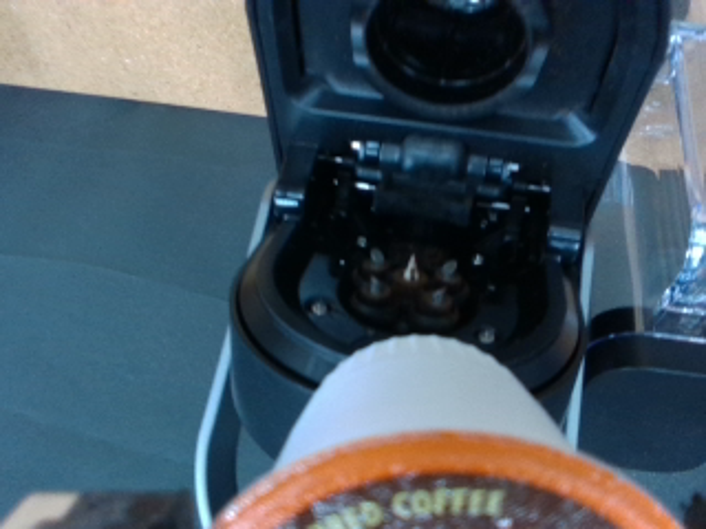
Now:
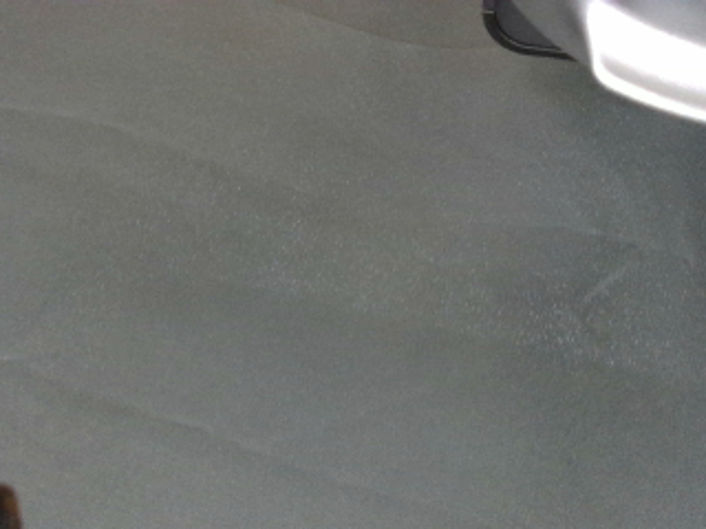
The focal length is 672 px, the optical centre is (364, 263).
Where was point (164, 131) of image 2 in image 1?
[66, 413]
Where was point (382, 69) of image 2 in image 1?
hidden
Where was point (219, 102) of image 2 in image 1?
[113, 382]
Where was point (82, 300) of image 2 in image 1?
out of view
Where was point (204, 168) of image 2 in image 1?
[99, 448]
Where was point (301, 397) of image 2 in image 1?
out of view
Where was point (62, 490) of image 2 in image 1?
out of view
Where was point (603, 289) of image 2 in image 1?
out of view
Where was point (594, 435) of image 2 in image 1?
out of view
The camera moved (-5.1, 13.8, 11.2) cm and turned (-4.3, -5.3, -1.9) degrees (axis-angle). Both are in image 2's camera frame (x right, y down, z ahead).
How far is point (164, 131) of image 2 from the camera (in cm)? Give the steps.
In image 1: (66, 413)
Lens distortion: small
Without the rotation = (66, 413) rotated by (4.3, 5.3, 1.9) degrees = (137, 348)
Parallax in y = 348 − 131 = 217 px
Pixels from centre = 348 − 263 = 85 px
Depth = (focal length × move down − pixels from centre × move ahead) ÷ parallax = (672 × 13.8 − 85 × 11.2) ÷ 217 = (9273.6 − 952) ÷ 217 = 8321.6 ÷ 217 = 38.3 cm
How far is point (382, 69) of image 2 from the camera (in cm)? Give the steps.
In image 1: hidden, so can't triangulate
Depth ≈ 41.6 cm
